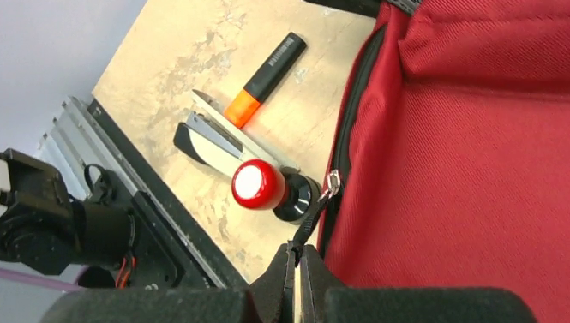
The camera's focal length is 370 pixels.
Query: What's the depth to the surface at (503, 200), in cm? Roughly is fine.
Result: I'd say 18 centimeters.
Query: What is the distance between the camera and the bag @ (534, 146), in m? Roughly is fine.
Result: Looks like 0.18 meters.
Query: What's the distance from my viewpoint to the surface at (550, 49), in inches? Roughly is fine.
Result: Roughly 6 inches.
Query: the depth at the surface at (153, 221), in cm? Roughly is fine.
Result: It's roughly 41 centimeters from the lens.
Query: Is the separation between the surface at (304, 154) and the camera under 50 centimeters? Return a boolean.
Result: true
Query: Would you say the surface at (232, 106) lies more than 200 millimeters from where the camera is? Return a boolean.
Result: true
